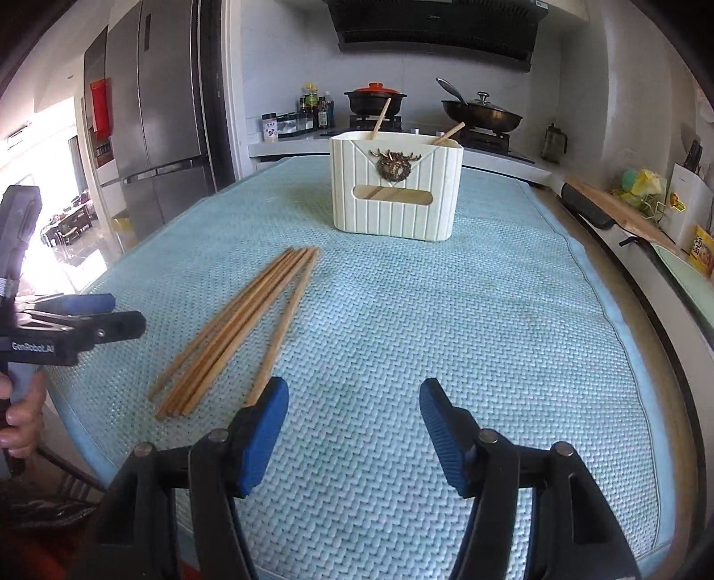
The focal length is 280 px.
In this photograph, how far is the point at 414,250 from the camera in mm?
312

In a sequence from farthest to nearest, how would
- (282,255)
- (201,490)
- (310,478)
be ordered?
(282,255), (310,478), (201,490)

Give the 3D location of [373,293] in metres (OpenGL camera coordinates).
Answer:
(0.020, 0.014, -0.262)

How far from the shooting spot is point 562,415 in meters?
0.15

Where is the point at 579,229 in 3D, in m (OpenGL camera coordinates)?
(0.484, 0.169, -0.419)

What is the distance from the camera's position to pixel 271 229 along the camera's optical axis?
1.254ft

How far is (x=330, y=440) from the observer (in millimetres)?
155

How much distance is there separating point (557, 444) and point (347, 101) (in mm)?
1516

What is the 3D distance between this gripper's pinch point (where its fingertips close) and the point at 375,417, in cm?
5.3

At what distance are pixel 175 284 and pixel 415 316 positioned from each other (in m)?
0.28

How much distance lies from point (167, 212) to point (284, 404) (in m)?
1.43

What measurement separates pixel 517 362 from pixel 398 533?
0.523 feet

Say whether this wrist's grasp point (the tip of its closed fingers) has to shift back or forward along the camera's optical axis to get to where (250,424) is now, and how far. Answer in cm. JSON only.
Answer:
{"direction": "back", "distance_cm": 5.0}

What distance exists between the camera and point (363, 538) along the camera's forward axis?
108 mm

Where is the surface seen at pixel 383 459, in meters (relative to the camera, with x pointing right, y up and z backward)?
(0.019, -0.089, -0.145)

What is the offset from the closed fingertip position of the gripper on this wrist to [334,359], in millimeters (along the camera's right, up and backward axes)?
(-14, -2, -75)

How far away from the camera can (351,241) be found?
1.109 ft

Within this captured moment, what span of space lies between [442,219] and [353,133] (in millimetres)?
196

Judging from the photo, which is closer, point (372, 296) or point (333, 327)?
point (333, 327)

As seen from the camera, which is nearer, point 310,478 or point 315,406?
point 310,478

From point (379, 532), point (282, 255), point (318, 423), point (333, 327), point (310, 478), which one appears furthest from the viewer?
point (282, 255)

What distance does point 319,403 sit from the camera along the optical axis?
0.577 ft

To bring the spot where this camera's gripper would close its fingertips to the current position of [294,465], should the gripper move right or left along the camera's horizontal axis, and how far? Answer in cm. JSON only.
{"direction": "left", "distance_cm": 3.5}

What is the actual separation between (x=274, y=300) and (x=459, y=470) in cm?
22.8

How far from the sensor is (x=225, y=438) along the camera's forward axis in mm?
70

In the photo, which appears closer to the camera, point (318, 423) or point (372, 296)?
point (318, 423)

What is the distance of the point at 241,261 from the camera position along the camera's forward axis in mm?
317
